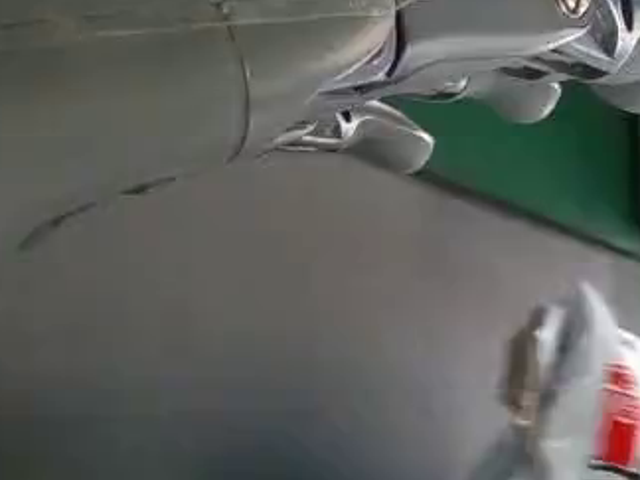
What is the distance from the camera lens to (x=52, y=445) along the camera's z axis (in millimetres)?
176

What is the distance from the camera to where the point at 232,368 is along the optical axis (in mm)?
209

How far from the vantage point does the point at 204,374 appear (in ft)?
0.667

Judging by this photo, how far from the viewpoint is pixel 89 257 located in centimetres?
18.9

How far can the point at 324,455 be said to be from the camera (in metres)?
0.224

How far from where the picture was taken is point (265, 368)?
0.216m

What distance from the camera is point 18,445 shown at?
0.171 m
